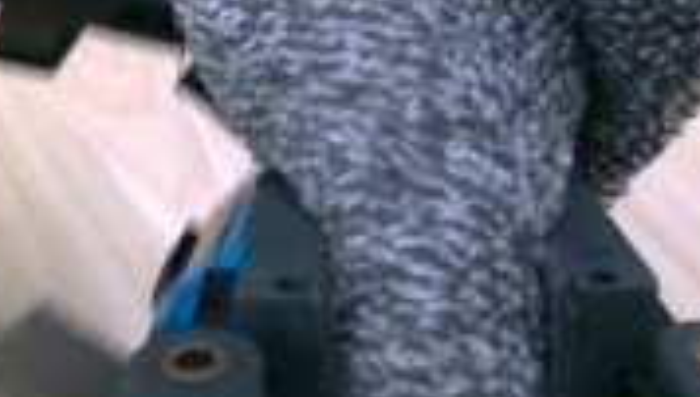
> What's the range from the camera to the spot at pixel (619, 9) (millimeters)? A rough figure will do. Write numbers in words.
eighty-eight millimetres
> Is the gap between the camera and the spot at pixel (308, 13) smaller than 40 millimetres? Yes or no?
no
> What's the length of the vector from the spot at pixel (265, 281) to the spot at pixel (308, 13) (millimeters)? A rough figure will do. Write numbers in words.
twenty-nine millimetres
